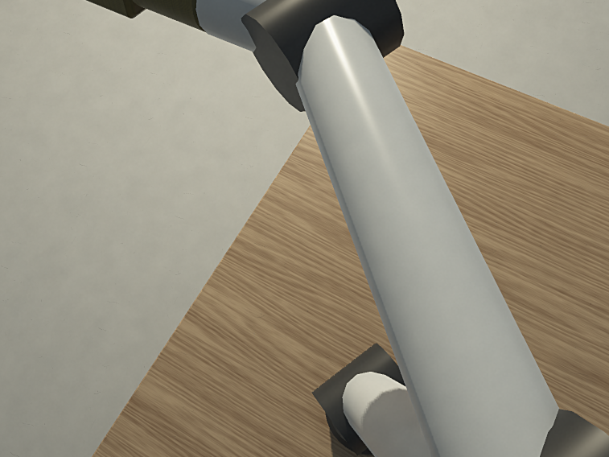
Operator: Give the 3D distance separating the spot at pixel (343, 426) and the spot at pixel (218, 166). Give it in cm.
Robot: 103.9 cm.
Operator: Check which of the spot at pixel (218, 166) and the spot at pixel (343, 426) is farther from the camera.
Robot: The spot at pixel (218, 166).
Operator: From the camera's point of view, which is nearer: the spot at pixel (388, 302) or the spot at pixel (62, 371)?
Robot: The spot at pixel (388, 302).
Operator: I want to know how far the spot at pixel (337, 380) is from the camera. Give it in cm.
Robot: 49.7 cm.
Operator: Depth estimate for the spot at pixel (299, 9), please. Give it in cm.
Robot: 31.7 cm.
